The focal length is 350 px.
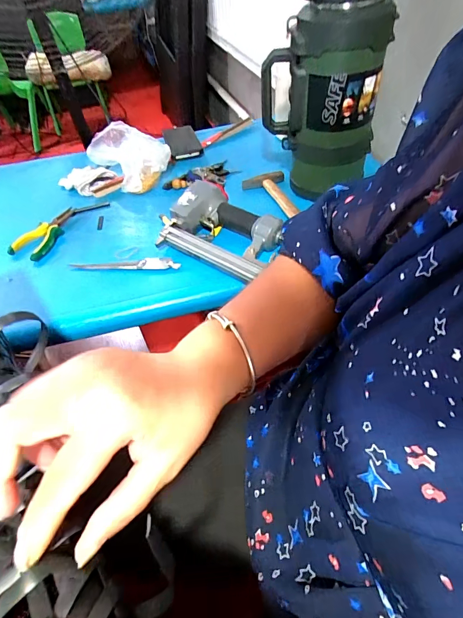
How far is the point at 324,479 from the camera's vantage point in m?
0.290

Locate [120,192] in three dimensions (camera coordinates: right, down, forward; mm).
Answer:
(-246, -258, 768)

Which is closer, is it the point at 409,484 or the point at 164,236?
the point at 409,484

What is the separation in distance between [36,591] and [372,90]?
27.84 inches

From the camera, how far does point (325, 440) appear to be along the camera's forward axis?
0.256 m

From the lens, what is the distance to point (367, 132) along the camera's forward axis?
61.6 cm

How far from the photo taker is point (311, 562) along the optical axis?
29.3cm

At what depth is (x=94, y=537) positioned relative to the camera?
17.8 cm

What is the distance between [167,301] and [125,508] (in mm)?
394

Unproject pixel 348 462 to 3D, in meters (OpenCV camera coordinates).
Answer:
(0.075, 0.099, 0.223)

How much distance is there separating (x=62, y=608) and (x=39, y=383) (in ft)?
0.360

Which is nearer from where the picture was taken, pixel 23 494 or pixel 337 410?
pixel 23 494

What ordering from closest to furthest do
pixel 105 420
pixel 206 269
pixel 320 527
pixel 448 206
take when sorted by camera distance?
pixel 105 420, pixel 448 206, pixel 320 527, pixel 206 269

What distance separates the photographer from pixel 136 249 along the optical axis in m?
0.646

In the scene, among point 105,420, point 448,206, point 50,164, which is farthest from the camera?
point 50,164

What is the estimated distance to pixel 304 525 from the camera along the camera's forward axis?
0.304 metres

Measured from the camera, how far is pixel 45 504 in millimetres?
158

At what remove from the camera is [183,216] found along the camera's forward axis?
2.037 ft

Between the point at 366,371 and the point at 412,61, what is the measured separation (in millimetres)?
714

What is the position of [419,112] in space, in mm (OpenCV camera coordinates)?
(110, -116, 208)

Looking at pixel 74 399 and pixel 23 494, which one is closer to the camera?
pixel 74 399

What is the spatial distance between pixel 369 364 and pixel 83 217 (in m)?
0.670

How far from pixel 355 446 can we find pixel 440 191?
162 mm
